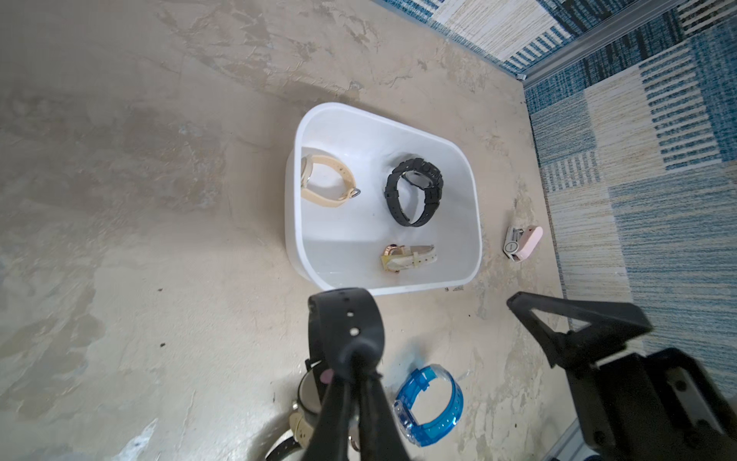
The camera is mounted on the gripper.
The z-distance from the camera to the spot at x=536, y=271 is 0.51 metres.
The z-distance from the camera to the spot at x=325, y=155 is 0.27 metres.
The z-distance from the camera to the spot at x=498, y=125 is 0.53 metres.
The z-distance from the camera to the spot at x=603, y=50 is 0.53 metres.
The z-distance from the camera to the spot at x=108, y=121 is 0.20 metres.
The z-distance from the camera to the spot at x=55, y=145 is 0.18 metres.
